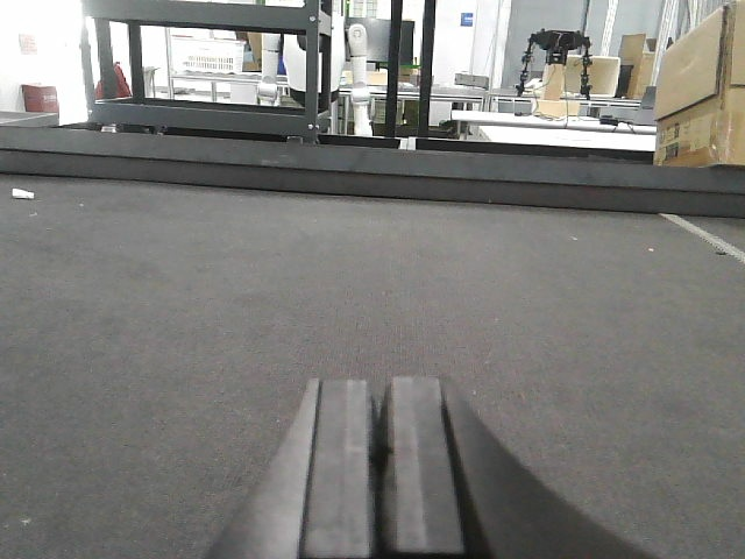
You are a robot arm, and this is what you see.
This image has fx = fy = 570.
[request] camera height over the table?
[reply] 8.9 inches.
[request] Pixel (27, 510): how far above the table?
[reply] 0.0 inches.
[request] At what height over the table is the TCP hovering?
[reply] 6.2 inches.
